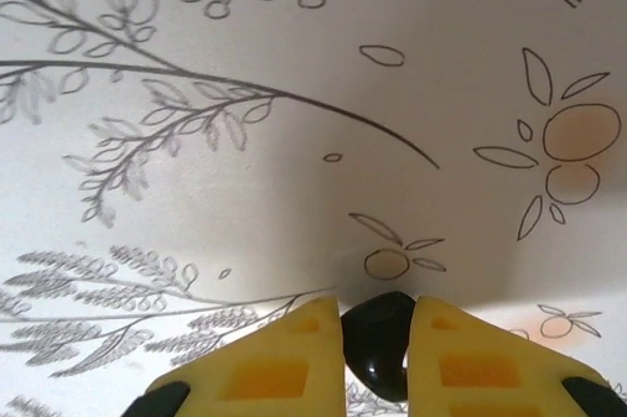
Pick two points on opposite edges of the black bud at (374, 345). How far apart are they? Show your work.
Actual span ≈ 1.9 cm
Endpoints: (371, 390), (379, 295)
Span in pixels = sqrt((379 - 371)^2 + (390 - 295)^2) = 95 px
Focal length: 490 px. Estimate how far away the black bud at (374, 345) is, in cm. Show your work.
Depth = focal length * actual span / span in pixels = 490 * 1.9 / 95 = 9.8 cm
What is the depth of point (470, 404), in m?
0.058
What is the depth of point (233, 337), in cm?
10.3
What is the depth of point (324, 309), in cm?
8.5
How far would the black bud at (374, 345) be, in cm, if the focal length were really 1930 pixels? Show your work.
Depth = focal length * actual span / span in pixels = 1930 * 1.9 / 95 = 38.6 cm
